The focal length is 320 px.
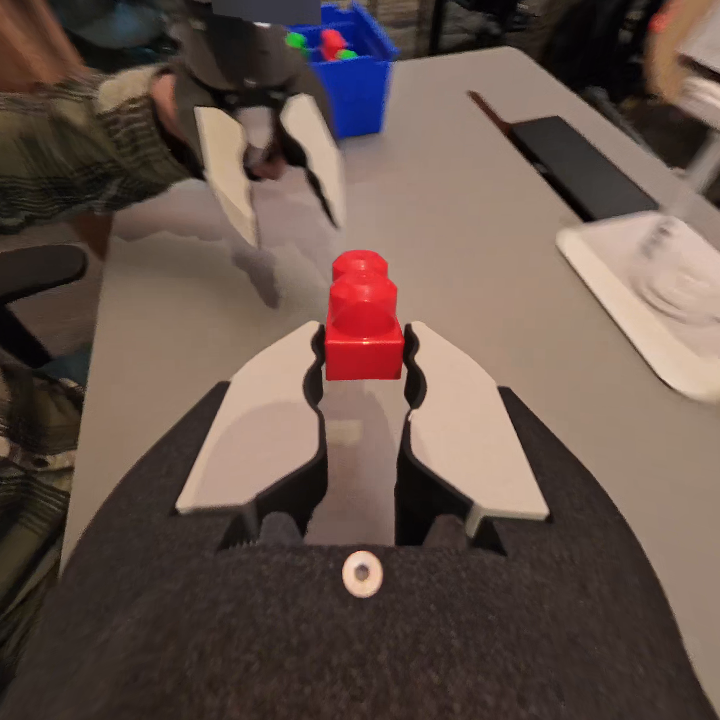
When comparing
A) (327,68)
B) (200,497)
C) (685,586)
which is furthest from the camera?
(327,68)

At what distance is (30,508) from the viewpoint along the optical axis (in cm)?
33.1

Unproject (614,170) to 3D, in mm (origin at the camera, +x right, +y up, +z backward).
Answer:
(362, 269, -446)

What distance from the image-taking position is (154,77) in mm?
262

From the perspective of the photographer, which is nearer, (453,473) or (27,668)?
(27,668)

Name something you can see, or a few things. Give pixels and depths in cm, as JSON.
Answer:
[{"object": "plaid sleeve", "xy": [62, 151], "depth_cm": 29.5}, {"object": "white tray", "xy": [648, 297], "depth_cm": 33.3}, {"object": "chair", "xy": [20, 268], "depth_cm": 46.1}, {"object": "red block", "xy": [362, 352], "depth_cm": 12.4}, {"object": "blue bin", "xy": [355, 84], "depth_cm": 43.4}, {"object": "grey table", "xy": [481, 297], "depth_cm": 35.0}]

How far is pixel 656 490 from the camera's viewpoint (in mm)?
257

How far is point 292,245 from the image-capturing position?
397 mm

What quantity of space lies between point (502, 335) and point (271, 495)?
313 millimetres

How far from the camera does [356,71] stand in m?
0.422

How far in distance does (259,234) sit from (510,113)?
0.473 meters

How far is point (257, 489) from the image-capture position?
6.6 centimetres

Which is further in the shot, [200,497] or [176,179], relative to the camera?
[176,179]

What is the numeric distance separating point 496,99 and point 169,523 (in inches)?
29.07

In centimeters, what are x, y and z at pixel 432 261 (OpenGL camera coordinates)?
(8.6, 11.7, -37.8)

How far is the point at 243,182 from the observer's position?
8.72 inches

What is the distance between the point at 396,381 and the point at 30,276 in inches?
20.91

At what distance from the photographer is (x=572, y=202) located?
42.7 centimetres
